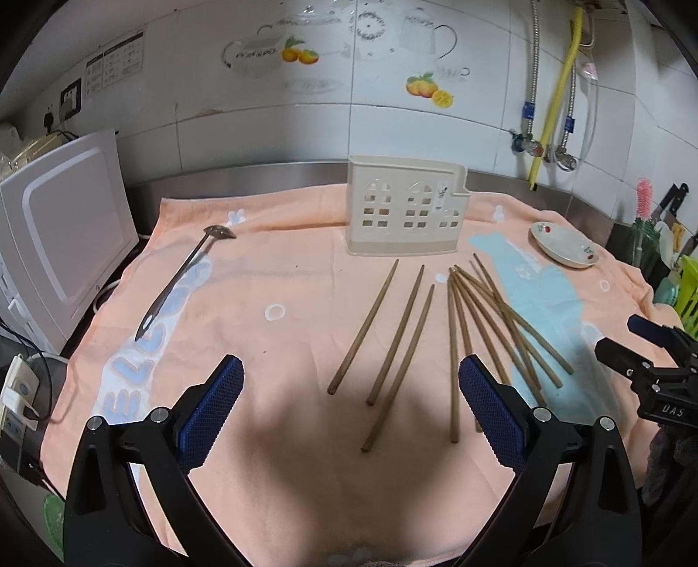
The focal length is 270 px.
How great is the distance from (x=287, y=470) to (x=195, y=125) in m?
0.537

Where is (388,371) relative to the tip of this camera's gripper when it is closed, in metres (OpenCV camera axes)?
(0.036, 0.052, 0.118)

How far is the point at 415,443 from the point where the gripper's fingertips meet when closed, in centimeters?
12.5

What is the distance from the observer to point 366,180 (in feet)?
1.126

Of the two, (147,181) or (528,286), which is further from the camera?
(147,181)

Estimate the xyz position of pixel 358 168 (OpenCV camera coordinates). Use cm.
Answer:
(0.9, -14.9, 33.1)

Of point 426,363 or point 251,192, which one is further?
point 251,192

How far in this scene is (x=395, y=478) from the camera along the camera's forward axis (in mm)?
163

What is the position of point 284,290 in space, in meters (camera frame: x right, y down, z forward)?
(-0.085, 0.011, 0.332)

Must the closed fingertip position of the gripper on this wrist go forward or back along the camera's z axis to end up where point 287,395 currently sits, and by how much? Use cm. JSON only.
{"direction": "forward", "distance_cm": 8.8}

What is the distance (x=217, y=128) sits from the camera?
1.273 ft

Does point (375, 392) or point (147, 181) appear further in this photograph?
point (147, 181)

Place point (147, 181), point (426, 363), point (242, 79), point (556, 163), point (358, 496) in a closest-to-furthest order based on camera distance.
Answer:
point (358, 496)
point (426, 363)
point (242, 79)
point (147, 181)
point (556, 163)

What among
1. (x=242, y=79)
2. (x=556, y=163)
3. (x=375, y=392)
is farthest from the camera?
(x=556, y=163)

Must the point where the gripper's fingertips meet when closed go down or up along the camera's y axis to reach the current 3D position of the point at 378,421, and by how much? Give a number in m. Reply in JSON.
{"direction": "down", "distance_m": 0.083}

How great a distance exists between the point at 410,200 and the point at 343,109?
22.0 centimetres

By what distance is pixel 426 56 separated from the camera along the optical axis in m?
0.352

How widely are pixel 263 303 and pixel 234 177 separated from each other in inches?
10.52

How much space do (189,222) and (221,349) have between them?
0.322 meters

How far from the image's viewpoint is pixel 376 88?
0.391 meters

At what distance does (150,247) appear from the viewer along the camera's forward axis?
40.4 centimetres

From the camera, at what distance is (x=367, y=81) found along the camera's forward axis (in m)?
0.380

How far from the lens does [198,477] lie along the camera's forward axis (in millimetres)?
143

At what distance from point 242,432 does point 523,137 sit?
697mm

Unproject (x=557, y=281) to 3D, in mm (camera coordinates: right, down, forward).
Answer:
(378, -1, 389)

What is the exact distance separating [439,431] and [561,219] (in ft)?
2.106

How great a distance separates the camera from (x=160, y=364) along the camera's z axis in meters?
0.223
